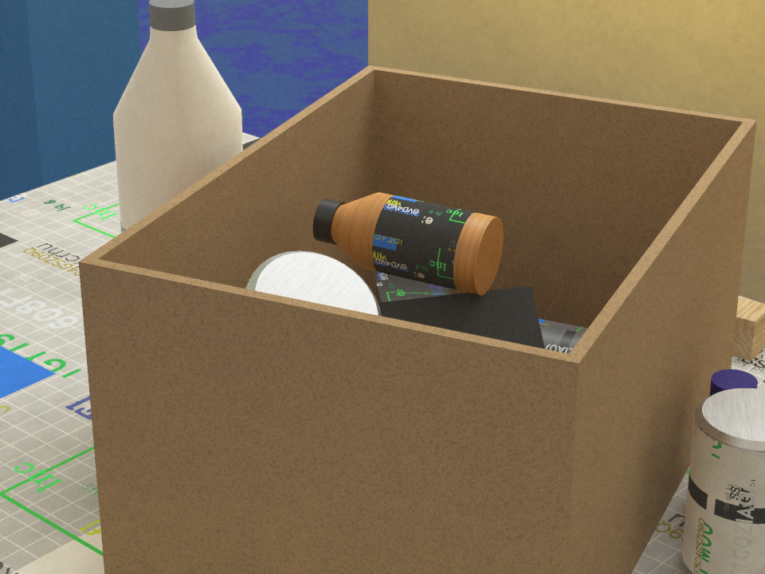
distance from camera to the bottle at pixel (414,240)?
Answer: 1.101 m.
How far is the point at (465,211) to the bottle at pixel (414,240)?
Answer: 0.040 m.
From where the camera stands, is the point at (573,154) or the point at (49,36) closer?
Answer: The point at (573,154).
nearer the camera? the point at (144,477) or the point at (390,276)
Answer: The point at (144,477).
Please report the distance between the lens and the point at (579,320).
Answer: 1.291 m.
